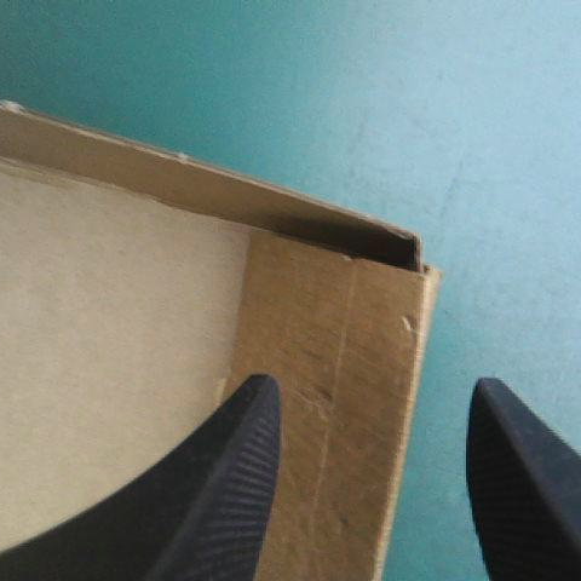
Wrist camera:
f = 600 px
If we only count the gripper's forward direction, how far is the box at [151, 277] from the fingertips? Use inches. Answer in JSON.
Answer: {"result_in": 5.5}
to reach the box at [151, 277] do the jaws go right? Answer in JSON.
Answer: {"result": false}
